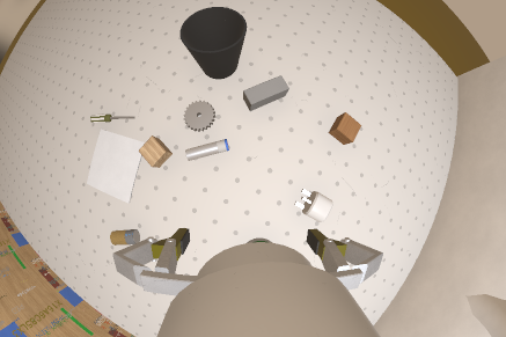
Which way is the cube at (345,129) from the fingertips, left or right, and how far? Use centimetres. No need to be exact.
right by 16 centimetres
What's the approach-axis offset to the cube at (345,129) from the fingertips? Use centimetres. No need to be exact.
13 centimetres
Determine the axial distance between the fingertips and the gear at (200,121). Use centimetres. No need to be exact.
16 centimetres
